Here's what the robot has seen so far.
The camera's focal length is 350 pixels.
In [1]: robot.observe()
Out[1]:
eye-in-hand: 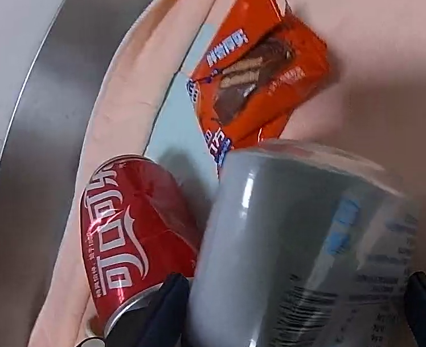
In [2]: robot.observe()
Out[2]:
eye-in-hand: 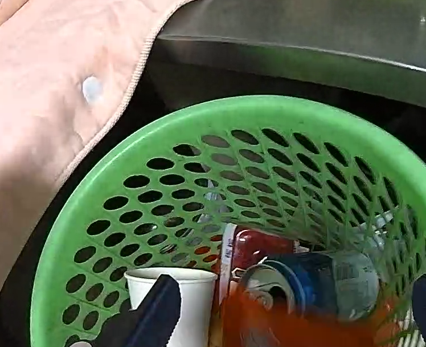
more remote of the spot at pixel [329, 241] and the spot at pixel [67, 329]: the spot at pixel [329, 241]
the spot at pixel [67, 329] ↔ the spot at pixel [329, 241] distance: 10in
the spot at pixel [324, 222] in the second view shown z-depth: 12in
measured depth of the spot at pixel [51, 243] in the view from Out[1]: 15in
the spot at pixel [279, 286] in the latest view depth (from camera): 9in
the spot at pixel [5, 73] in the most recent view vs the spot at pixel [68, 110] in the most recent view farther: the spot at pixel [5, 73] in the most recent view
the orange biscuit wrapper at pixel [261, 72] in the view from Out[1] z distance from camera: 6in
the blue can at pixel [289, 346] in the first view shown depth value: 3in
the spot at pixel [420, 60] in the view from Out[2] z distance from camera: 7in
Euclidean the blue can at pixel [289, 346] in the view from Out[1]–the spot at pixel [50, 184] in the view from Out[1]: 13in
